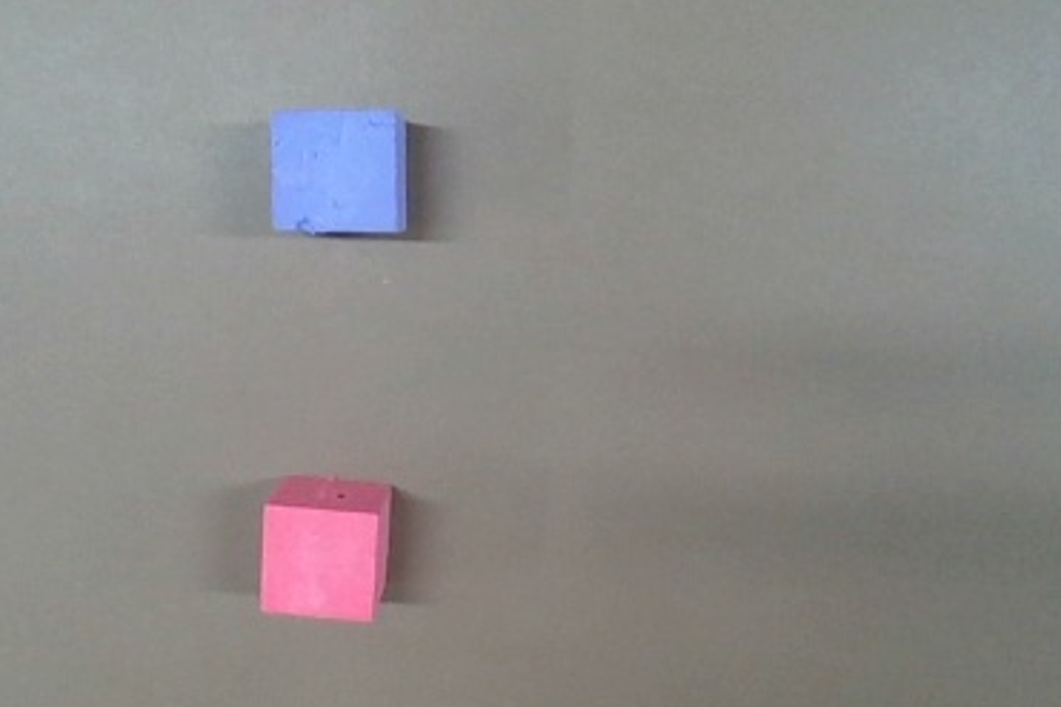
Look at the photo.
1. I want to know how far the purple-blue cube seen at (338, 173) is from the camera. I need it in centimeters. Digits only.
54.4
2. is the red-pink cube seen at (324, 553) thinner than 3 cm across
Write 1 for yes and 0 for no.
0
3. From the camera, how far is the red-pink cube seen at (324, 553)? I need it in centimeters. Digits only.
57.7
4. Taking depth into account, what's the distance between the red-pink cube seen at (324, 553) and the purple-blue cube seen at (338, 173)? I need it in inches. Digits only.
7.7
